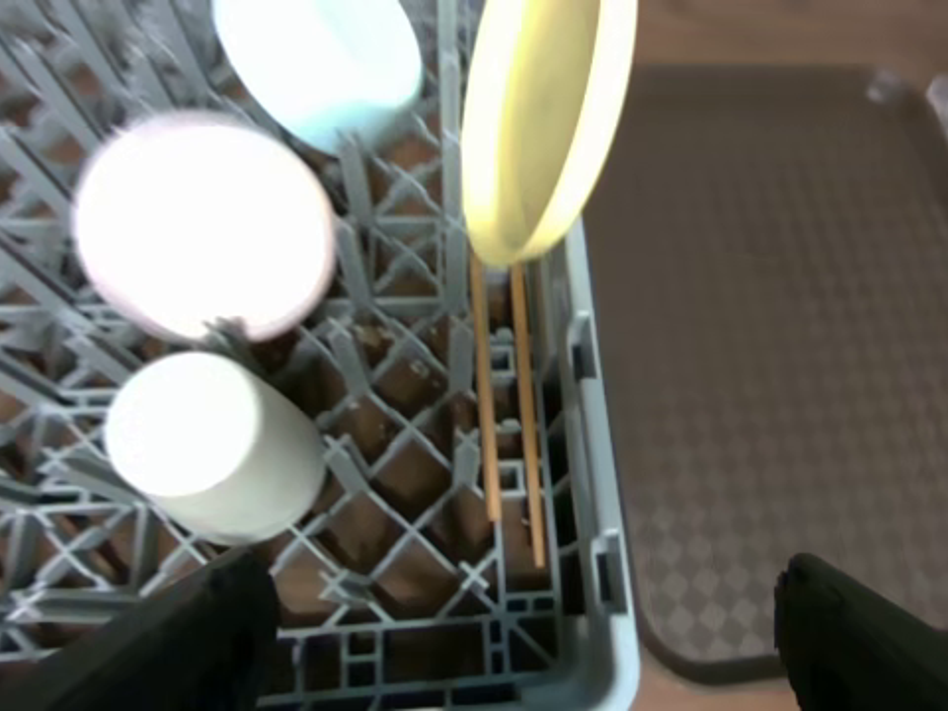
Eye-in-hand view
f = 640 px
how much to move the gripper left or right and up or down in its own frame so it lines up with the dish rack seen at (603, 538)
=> right 0.031 metres, down 0.107 metres
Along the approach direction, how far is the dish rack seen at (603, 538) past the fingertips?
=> 0.129 metres
